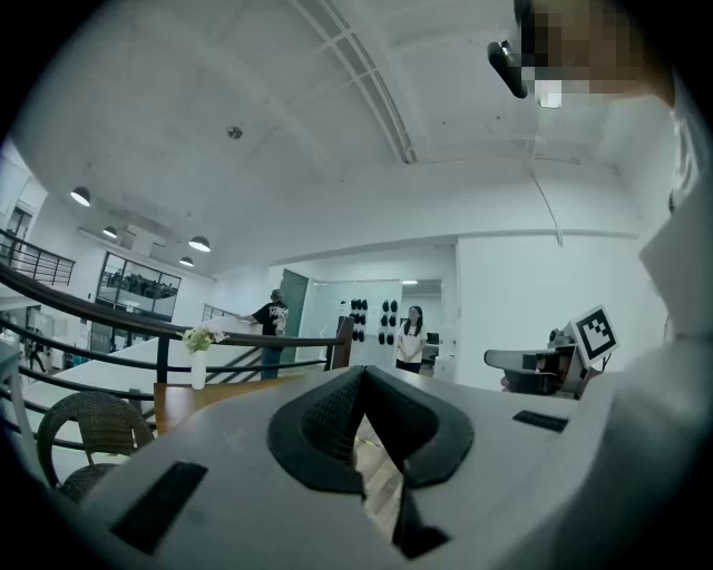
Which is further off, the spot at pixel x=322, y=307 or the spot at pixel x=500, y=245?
The spot at pixel x=322, y=307, it's more distant.
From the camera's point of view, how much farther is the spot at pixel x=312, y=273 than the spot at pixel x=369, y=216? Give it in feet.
Approximately 8.3 feet.
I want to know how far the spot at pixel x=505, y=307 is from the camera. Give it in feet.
Around 3.8 feet.
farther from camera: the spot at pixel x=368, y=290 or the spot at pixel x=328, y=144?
The spot at pixel x=368, y=290 is further away.
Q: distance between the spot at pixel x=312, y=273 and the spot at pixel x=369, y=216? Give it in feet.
It's about 9.7 feet.
